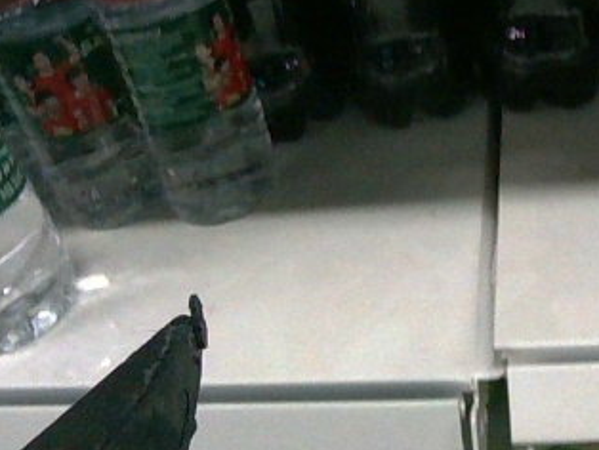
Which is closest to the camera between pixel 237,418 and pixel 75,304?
pixel 237,418
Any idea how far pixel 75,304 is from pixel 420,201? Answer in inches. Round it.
~7 inches
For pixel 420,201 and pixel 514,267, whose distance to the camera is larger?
pixel 420,201
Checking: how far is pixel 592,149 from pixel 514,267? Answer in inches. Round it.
~4 inches
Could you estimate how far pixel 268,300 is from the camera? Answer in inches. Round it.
~14 inches
